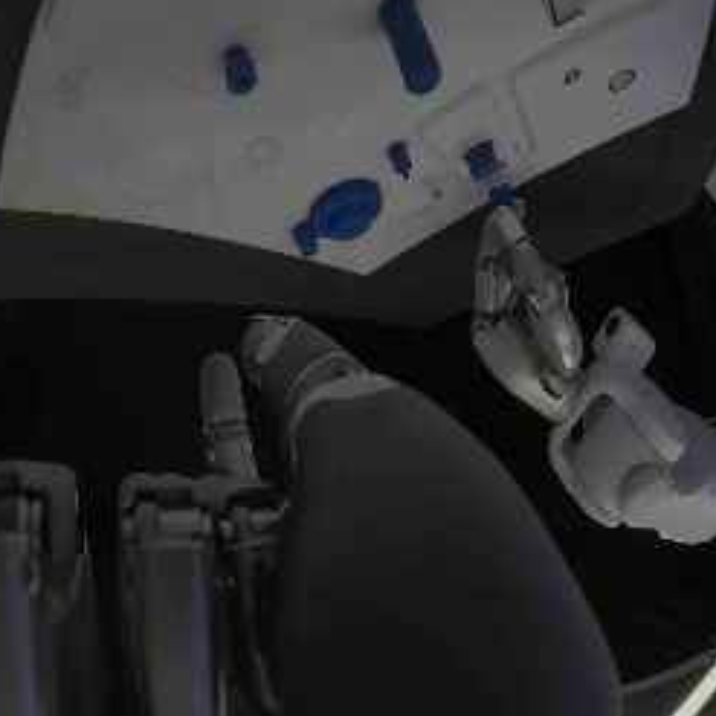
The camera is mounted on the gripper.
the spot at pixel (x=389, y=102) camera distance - 9 in
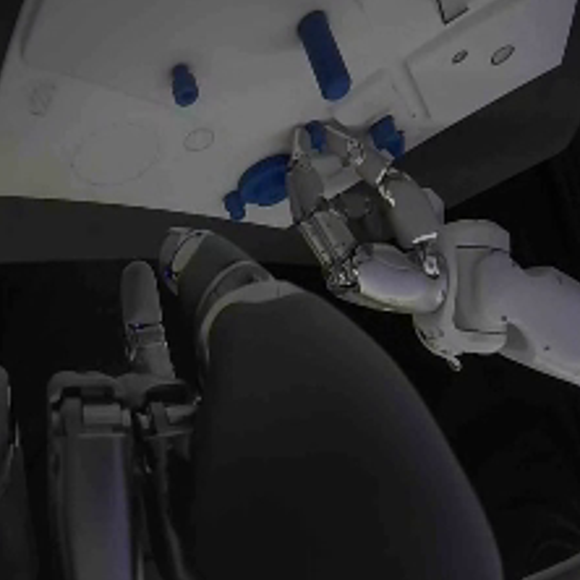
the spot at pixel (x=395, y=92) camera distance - 11 in
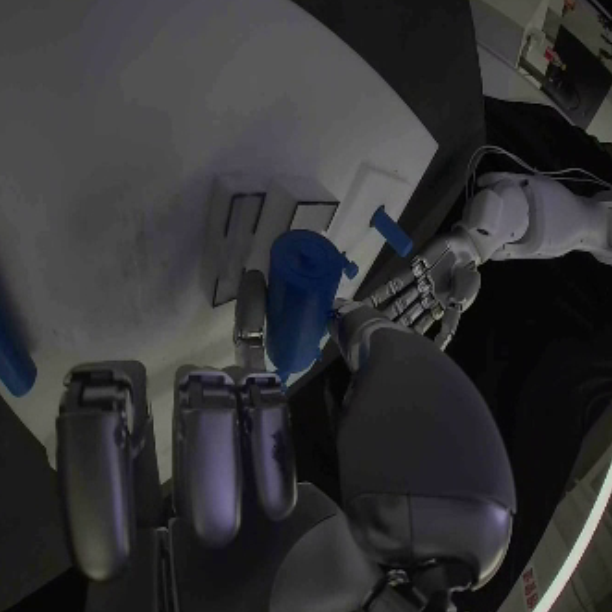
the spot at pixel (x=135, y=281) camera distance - 4 in
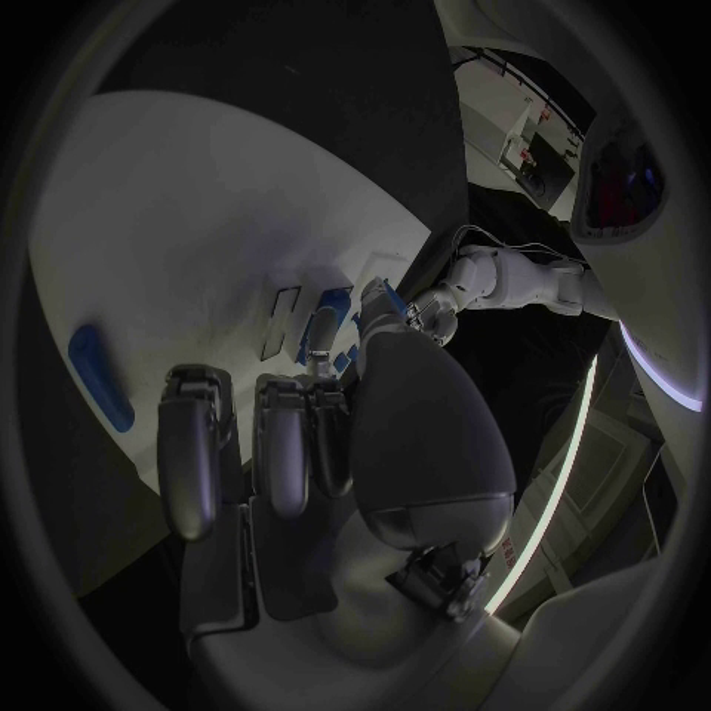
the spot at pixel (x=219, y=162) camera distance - 2 in
